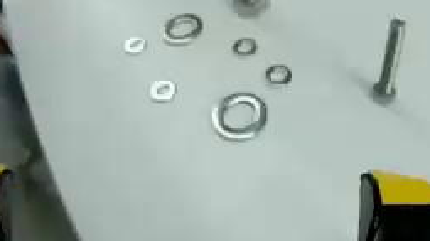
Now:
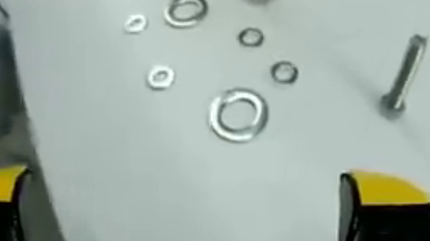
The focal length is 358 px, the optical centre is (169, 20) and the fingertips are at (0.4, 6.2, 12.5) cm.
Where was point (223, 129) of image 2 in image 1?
[225, 130]
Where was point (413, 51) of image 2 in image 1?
[395, 34]
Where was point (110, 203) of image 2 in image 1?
[124, 212]
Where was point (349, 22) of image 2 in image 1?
[335, 23]
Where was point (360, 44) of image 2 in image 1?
[347, 41]
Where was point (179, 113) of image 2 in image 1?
[182, 122]
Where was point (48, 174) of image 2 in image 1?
[65, 200]
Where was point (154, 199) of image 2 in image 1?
[165, 203]
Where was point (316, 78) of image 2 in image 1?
[308, 76]
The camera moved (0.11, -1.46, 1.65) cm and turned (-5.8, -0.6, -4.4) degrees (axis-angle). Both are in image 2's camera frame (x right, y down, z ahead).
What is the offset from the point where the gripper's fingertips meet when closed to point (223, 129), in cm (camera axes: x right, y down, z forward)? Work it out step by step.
Same point in image 1: (225, 130)
Lens distortion: small
Without the rotation = (225, 130) rotated by (5.8, 0.6, 4.4) degrees = (220, 96)
Parallax in y = 96 − 129 = -33 px
Pixels from centre = 96 − 20 = 76 px
Depth = (focal length × move down − pixels from centre × move ahead) ÷ parallax = (358 × (-1.46) − 76 × 1.65) ÷ (-33) = (-522.68 − 125.4) ÷ (-33) = -648.08 ÷ (-33) = 19.6 cm
Right of the camera ≈ 3.1 cm
Down from the camera ≈ 6.2 cm
Offset = (right, down, depth) − fingertips = (3.1, 6.2, 19.6) − (0.4, 6.2, 12.5) = (2.7, 0.0, 7.1) cm
Between the fingers? no
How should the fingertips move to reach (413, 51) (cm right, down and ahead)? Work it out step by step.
Same point in image 1: (395, 34)
Lens distortion: large, but it has little effect on this depth
Without the rotation = (395, 34) rotated by (5.8, 0.6, 4.4) degrees = (400, 15)
Parallax in y = 15 − 51 = -36 px
Pixels from centre = 15 − 20 = -5 px
Depth = (focal length × move down − pixels from centre × move ahead) ÷ parallax = (358 × (-1.46) − (-5) × 1.65) ÷ (-36) = (-522.68 − (-8.25)) ÷ (-36) = -514.43 ÷ (-36) = 14.3 cm
Right of the camera ≈ 11.8 cm
Down from the camera ≈ 1.5 cm
Offset = (right, down, depth) − fingertips = (11.8, 1.5, 14.3) − (0.4, 6.2, 12.5) = (11.4, -4.7, 1.8) cm
Between the fingers? no
